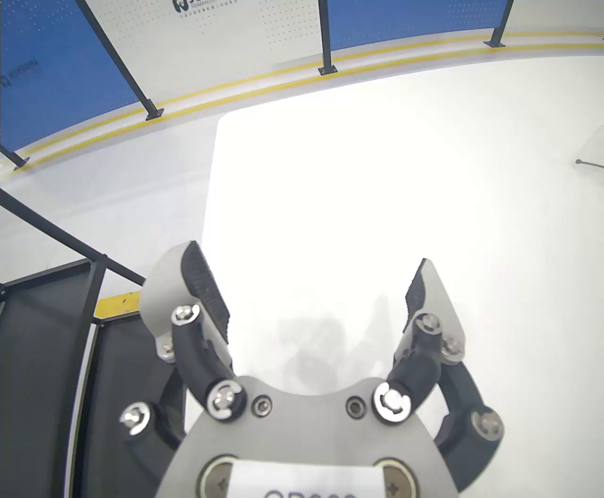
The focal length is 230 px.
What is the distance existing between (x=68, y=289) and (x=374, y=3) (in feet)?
7.102

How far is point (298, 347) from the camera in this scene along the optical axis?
177 mm

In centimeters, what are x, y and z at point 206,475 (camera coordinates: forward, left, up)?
(4.6, 2.2, -4.9)

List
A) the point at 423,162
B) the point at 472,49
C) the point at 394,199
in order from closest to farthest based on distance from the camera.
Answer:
the point at 394,199, the point at 423,162, the point at 472,49

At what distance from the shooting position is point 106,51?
1058mm

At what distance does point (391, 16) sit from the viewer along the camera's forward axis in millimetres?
1457

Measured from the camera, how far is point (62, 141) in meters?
1.394

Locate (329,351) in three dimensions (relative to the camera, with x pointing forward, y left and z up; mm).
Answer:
(173, -17, -79)

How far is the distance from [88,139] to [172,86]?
2.228ft

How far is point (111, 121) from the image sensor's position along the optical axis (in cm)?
140.3

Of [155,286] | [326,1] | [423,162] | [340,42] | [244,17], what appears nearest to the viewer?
[155,286]

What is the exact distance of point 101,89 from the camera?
1.166m

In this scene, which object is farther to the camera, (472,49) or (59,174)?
(472,49)

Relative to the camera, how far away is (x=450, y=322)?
0.088 meters

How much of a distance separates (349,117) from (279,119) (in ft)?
0.358

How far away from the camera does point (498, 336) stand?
0.531 ft

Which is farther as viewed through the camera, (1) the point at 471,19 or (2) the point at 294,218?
(1) the point at 471,19

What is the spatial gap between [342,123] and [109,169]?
5.468ft

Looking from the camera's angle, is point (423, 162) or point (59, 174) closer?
point (423, 162)

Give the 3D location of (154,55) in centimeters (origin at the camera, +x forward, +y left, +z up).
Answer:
(117.2, 86.0, 108.0)

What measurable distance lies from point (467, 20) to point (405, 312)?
260.1cm

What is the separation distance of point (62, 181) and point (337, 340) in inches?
80.52

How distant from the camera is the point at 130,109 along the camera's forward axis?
4.541ft
